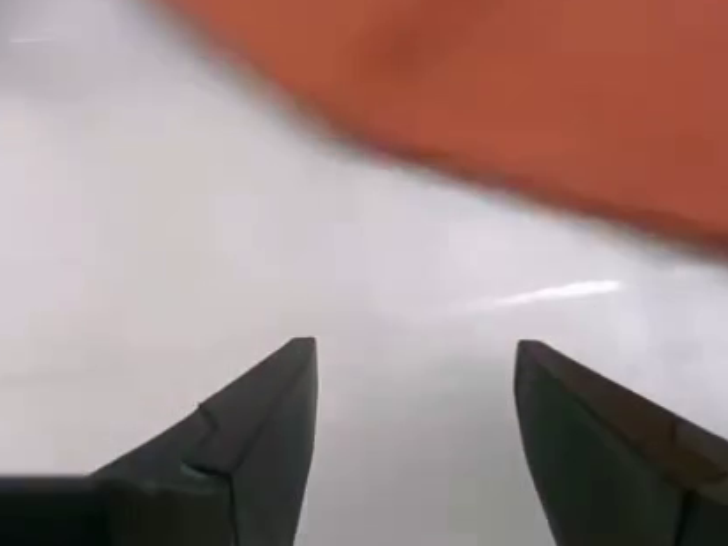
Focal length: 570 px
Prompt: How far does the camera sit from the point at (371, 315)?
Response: It's roughly 0.154 meters from the lens.

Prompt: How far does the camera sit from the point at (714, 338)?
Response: It's roughly 0.139 meters from the lens.

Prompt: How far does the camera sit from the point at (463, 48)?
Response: It's roughly 0.171 meters from the lens.

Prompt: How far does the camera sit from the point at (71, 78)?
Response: It's roughly 0.187 meters from the lens.

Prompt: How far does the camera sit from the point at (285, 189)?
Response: It's roughly 0.166 meters from the lens.

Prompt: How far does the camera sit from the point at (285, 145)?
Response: It's roughly 0.170 meters from the lens.

